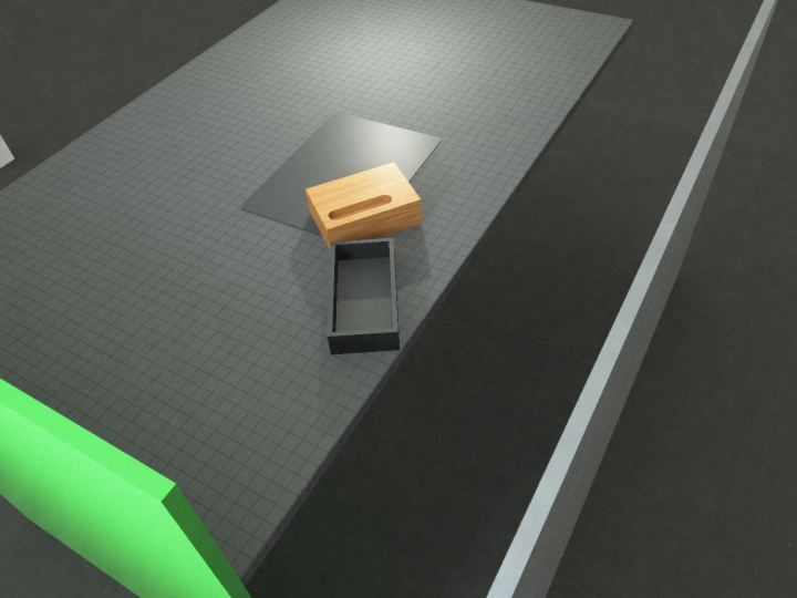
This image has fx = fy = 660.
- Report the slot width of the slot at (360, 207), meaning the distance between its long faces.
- Approx. 28 mm.
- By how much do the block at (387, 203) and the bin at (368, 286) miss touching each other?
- Approx. 19 mm.
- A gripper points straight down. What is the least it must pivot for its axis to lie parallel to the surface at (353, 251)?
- Approx. 0 degrees.
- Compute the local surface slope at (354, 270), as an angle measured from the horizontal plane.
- Approx. 0 degrees.
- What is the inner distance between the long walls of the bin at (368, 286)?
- Approx. 94 mm.
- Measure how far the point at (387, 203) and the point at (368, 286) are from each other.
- Approx. 182 mm.
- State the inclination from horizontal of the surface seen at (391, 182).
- Approx. 0 degrees.
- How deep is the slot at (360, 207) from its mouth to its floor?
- Approx. 18 mm.
